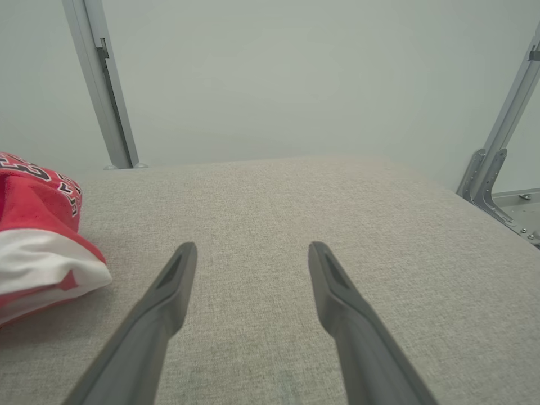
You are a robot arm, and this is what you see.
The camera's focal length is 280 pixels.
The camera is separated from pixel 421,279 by 20.2 centimetres.
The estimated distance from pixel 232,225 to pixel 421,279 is 15.1 centimetres.
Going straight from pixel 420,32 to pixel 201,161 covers 58.1 centimetres.
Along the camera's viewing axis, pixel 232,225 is 24.3 centimetres out.
